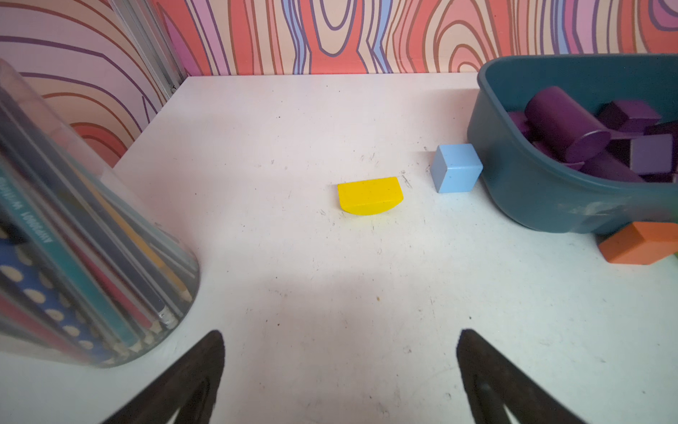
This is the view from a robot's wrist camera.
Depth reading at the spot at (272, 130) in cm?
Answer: Its depth is about 28.2cm.
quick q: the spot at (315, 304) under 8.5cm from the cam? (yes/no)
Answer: No
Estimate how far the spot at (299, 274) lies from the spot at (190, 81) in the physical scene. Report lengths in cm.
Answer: roughly 34.6cm
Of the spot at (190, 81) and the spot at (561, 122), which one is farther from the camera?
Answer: the spot at (190, 81)
